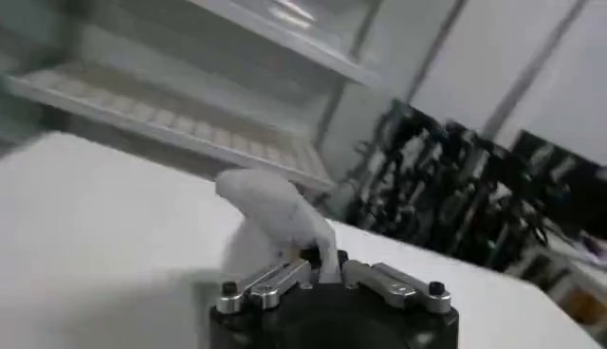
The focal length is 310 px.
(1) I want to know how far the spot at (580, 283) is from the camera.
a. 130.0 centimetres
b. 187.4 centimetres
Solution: a
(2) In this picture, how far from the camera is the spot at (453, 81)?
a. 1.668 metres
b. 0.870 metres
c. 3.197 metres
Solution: a
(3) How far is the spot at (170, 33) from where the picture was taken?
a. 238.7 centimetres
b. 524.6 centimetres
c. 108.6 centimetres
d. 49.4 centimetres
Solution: c
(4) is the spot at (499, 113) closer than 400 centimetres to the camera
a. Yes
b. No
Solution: a
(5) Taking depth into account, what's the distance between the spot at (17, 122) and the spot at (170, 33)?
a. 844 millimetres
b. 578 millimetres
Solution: b
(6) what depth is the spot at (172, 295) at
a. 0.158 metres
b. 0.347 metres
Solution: b
